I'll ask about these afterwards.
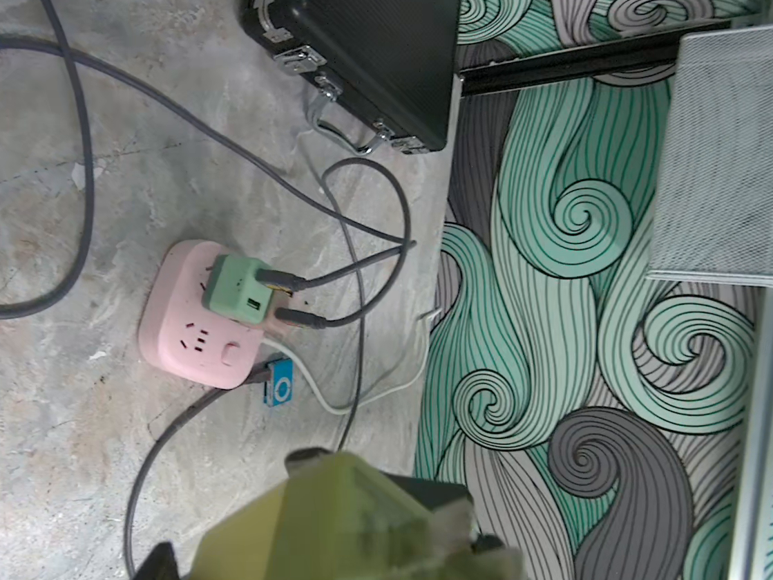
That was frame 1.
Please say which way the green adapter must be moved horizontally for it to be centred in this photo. right
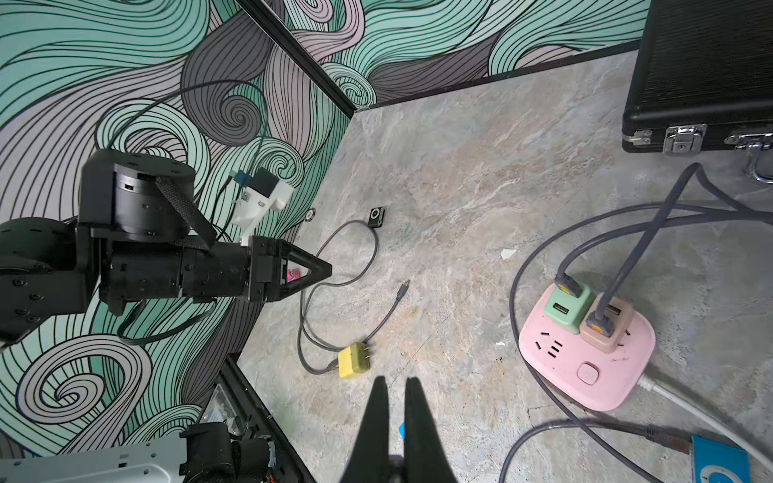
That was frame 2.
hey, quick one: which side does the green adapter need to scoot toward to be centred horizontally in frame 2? left
